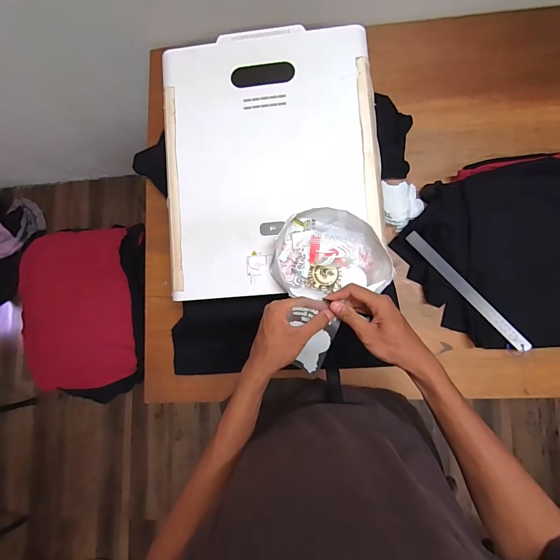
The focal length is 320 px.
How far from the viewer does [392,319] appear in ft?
1.38

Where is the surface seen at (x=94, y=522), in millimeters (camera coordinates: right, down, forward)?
(-869, 1137, 1516)

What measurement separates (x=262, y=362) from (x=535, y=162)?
729mm

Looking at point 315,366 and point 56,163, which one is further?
point 56,163

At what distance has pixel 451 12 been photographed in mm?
898

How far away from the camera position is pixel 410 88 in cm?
75.8

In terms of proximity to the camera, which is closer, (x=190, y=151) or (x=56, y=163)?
(x=190, y=151)

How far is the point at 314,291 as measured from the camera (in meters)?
0.56

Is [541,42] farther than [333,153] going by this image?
Yes

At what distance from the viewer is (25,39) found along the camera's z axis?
59.29 inches

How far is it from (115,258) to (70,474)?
122.3cm

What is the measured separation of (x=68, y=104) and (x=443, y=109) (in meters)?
1.86

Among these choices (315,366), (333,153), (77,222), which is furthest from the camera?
(77,222)

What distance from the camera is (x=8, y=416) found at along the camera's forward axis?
159.6cm

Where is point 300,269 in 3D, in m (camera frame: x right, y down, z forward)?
(0.037, -0.018, 0.577)

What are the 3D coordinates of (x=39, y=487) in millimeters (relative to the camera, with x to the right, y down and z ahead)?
(-1146, 988, 1544)

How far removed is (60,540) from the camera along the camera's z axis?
147.1 cm

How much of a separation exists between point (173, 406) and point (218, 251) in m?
1.21

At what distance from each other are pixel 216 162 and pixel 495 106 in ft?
2.14

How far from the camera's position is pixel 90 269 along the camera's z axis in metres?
0.98

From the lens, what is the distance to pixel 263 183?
0.61 m

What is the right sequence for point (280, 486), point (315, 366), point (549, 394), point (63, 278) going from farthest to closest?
point (63, 278)
point (549, 394)
point (315, 366)
point (280, 486)

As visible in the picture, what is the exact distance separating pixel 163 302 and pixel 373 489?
639 millimetres
